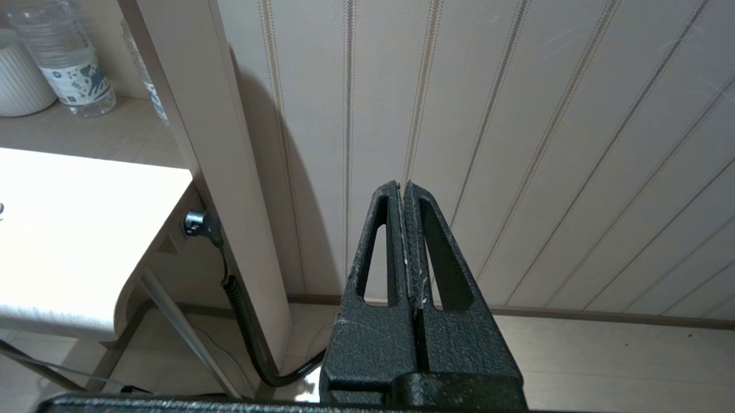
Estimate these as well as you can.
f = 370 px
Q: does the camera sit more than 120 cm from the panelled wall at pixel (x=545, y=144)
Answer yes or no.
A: no
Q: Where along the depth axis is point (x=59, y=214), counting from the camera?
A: 42.4 cm
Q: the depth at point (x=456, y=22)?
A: 48.8 cm
